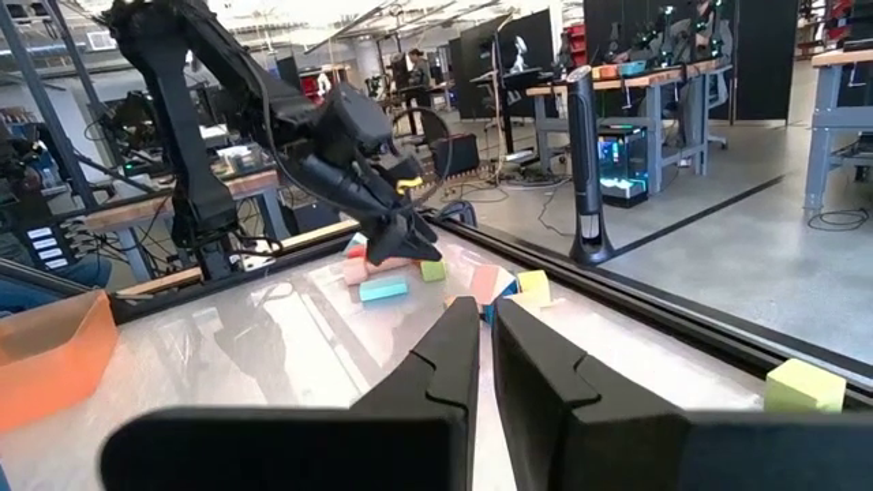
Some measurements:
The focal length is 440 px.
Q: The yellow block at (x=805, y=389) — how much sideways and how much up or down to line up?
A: I'd say 219 mm to the right and 125 mm down.
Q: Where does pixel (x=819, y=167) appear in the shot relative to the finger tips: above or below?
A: In the shot, pixel (x=819, y=167) is above the finger tips.
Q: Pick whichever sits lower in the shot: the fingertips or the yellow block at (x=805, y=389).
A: The yellow block at (x=805, y=389) is lower in the shot.
